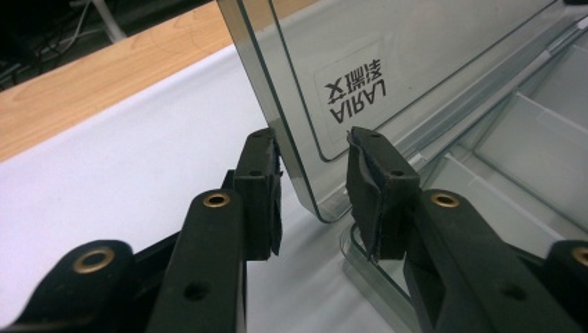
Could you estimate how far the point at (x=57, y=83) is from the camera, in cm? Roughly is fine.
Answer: 23 cm
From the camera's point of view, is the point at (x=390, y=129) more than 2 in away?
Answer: Yes
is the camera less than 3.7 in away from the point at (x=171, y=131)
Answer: No
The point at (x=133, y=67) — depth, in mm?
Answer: 239 mm
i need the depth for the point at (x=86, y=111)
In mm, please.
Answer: 213 mm
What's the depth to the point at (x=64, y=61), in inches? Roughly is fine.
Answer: 51 in
